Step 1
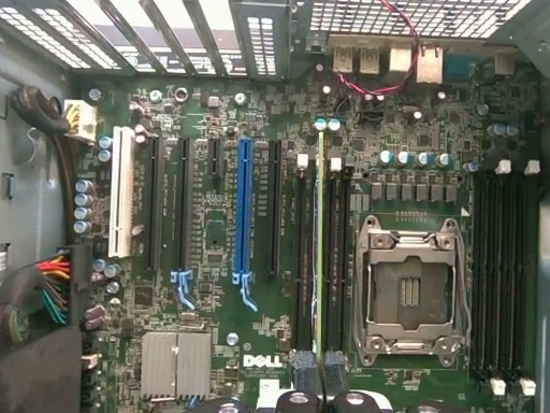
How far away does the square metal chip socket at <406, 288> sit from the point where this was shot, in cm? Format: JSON {"value_cm": 29.1}
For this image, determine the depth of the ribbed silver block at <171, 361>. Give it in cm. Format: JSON {"value_cm": 28.9}
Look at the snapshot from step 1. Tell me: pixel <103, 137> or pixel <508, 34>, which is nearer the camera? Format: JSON {"value": "pixel <508, 34>"}
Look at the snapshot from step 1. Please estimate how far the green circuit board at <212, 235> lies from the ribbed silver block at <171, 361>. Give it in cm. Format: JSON {"value_cm": 9.0}
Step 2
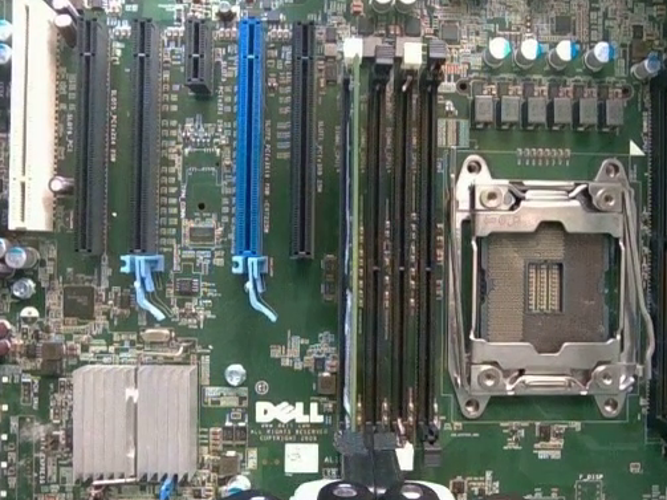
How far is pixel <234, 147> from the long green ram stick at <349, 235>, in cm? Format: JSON {"value_cm": 5.8}
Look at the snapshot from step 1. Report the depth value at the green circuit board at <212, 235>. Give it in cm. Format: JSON {"value_cm": 29.8}
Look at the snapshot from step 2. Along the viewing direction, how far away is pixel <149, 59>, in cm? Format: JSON {"value_cm": 20.1}
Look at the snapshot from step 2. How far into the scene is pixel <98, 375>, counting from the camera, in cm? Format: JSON {"value_cm": 19.9}
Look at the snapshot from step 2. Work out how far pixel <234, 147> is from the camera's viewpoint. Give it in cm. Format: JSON {"value_cm": 20.9}
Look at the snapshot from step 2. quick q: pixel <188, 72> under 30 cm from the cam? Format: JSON {"value": true}
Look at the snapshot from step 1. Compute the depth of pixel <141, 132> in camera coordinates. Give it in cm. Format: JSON {"value_cm": 29.1}
